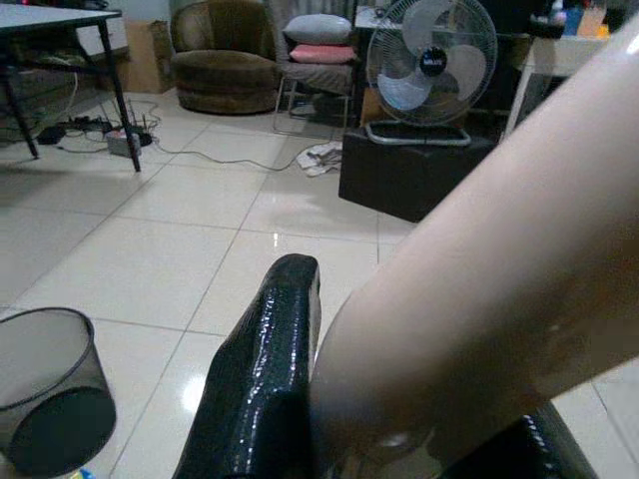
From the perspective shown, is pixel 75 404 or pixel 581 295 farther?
pixel 75 404

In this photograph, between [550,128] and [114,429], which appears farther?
[114,429]

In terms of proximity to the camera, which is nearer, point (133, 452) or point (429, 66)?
point (133, 452)

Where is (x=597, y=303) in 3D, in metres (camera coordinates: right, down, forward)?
(0.045, 0.010, 0.065)

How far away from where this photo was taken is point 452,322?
0.241 feet

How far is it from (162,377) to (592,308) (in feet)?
3.608

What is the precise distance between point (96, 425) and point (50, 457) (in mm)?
87

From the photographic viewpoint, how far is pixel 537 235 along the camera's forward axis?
65 mm

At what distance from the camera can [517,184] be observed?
0.221 feet

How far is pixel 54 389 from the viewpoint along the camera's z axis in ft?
2.514

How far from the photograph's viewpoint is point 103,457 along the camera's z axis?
86.3cm

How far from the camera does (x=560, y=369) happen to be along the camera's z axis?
0.076 metres

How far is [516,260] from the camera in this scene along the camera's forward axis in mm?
66

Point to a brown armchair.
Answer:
[220, 56]

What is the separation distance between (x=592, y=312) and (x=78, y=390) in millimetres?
960

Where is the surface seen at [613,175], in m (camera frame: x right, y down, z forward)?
(0.044, -0.010, 0.060)

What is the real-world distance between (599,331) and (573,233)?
2.0 centimetres

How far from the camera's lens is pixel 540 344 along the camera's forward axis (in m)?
0.070
